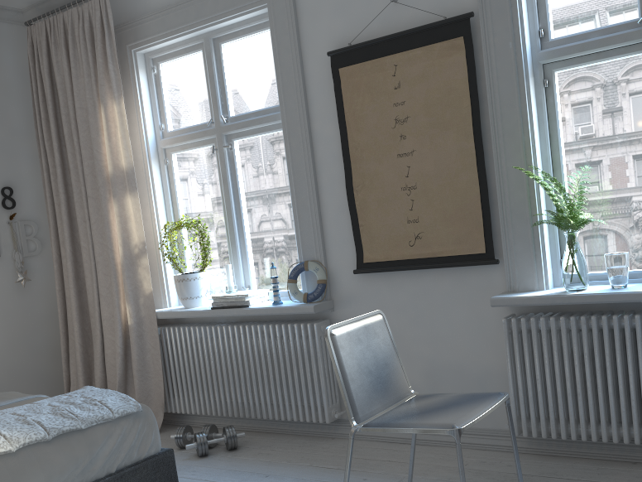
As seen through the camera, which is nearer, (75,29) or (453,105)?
(453,105)

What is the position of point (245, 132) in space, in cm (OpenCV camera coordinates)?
(-44, -63, 431)

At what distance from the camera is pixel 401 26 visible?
11.7ft

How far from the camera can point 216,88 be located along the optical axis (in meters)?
4.37

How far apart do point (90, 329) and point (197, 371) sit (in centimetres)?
88

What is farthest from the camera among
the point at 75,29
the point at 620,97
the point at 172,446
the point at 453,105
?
the point at 75,29

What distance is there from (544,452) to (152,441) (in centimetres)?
175

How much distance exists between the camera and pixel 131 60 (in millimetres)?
4625

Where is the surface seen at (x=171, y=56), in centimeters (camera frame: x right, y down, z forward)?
(-91, -112, 459)

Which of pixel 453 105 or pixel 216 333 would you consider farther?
pixel 216 333

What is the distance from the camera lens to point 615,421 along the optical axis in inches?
118

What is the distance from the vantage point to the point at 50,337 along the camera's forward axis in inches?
200

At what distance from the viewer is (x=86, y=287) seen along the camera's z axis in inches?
185

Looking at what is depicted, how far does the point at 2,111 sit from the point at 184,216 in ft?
5.03

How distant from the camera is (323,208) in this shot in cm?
392

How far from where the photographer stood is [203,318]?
4.50m

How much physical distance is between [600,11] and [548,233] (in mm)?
968

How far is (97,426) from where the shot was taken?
275cm

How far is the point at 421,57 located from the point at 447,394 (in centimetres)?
160

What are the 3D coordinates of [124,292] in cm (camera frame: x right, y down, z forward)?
(-122, 32, 456)

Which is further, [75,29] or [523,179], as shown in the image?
[75,29]

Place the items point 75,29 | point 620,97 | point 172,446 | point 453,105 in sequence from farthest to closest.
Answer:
point 75,29, point 172,446, point 453,105, point 620,97

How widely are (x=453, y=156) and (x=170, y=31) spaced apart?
1.97m
